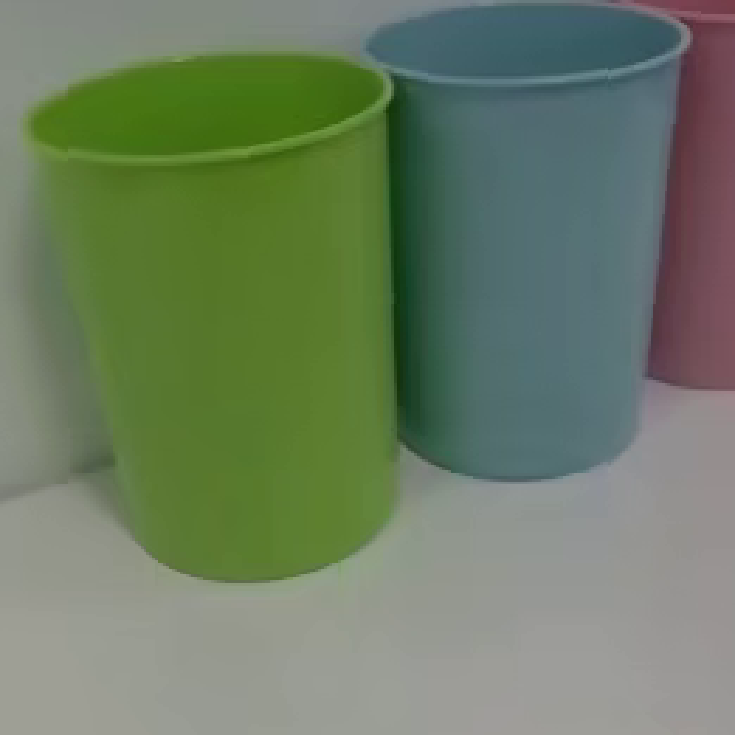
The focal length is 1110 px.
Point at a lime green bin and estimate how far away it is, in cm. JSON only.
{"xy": [229, 268], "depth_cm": 46.5}
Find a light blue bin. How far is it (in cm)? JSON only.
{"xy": [525, 181], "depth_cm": 51.8}
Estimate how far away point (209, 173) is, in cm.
43.6
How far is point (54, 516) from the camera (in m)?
0.618
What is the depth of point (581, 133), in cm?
50.6
